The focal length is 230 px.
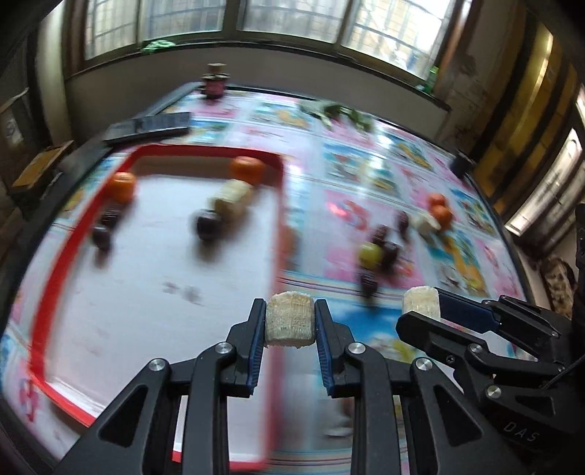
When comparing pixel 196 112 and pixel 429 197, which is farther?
pixel 196 112

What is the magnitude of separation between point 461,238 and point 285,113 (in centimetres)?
41.5

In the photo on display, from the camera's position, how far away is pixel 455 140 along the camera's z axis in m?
1.06

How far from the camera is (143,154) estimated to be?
0.766ft

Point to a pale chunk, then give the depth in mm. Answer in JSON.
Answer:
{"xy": [231, 199], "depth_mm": 194}

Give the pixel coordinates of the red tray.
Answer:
[79, 234]

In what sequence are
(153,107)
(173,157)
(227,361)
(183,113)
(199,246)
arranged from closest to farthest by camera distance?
(227,361)
(199,246)
(173,157)
(183,113)
(153,107)

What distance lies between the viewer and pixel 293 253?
0.689 feet

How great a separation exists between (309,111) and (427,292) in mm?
459

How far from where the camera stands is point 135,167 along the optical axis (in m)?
0.23

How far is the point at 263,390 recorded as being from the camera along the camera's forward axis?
0.13 m

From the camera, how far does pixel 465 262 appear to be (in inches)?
10.12

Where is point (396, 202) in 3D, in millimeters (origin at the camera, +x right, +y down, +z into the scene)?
(154, -65, 296)

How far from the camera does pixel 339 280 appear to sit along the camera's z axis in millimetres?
202

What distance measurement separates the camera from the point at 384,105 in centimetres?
102.6

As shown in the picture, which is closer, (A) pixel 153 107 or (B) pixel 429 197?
(B) pixel 429 197

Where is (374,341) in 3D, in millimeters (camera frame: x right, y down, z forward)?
(73, 81, 172)

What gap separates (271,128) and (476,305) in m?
0.39

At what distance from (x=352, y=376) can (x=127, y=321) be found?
16.6 centimetres
